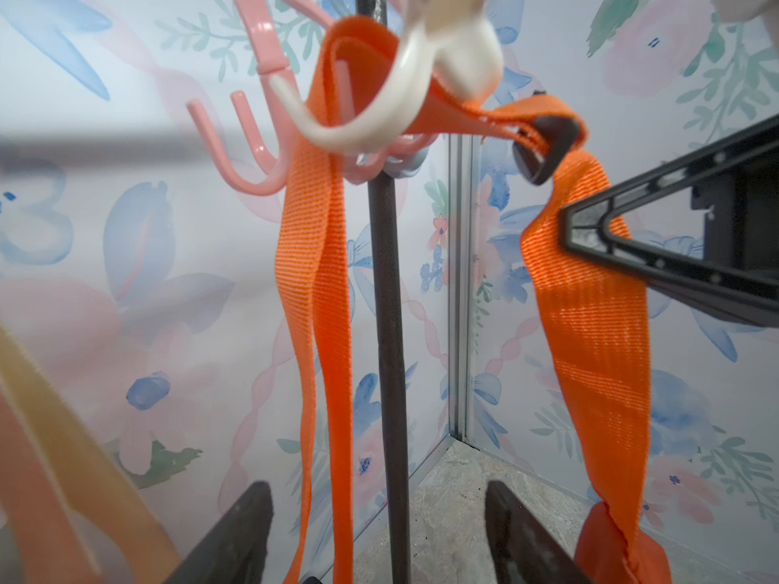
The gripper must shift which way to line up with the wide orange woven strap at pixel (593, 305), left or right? right
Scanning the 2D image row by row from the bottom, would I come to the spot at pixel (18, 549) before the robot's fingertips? yes
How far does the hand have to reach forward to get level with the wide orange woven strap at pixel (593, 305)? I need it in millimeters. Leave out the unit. 55
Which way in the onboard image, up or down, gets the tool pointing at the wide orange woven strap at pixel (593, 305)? up
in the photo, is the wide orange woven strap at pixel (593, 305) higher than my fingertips yes
